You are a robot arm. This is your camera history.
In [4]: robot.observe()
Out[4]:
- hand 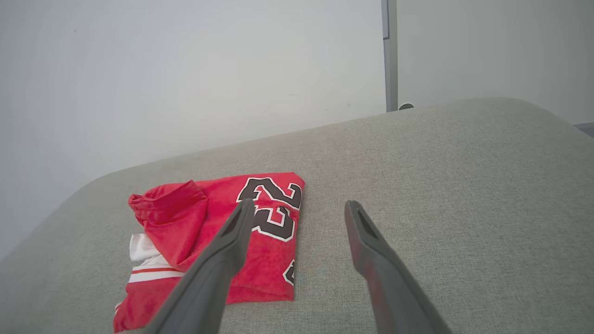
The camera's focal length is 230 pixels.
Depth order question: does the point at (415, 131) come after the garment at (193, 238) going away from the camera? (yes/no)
Yes.
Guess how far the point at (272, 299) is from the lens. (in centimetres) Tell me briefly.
About 21.3 cm from the camera.
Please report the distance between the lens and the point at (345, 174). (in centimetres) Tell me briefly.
31.6 cm, roughly.
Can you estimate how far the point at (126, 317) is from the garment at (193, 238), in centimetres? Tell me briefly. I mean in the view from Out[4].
10.2 cm or so.
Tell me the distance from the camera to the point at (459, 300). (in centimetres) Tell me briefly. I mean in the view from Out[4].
17.3 cm or so.
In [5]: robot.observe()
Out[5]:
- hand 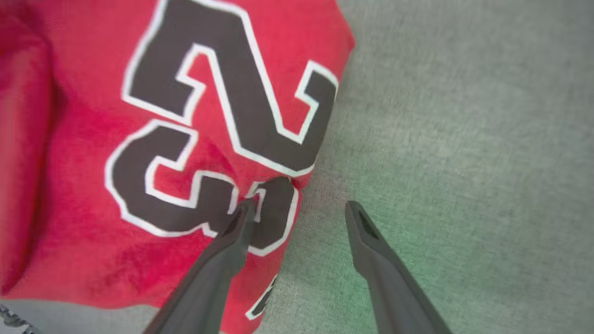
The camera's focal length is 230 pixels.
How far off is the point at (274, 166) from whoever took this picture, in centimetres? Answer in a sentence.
That's 9.0 cm.
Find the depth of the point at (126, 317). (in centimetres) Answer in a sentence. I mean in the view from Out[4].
It's roughly 22.5 cm from the lens.
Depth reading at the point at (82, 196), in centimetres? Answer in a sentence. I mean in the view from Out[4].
It's 55.9 cm away.
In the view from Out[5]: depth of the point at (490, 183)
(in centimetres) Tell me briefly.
Maybe 10.3 cm.
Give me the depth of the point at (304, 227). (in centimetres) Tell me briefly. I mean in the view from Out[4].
About 26.5 cm from the camera.
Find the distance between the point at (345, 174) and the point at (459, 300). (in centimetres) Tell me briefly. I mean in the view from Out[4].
approx 18.0 cm
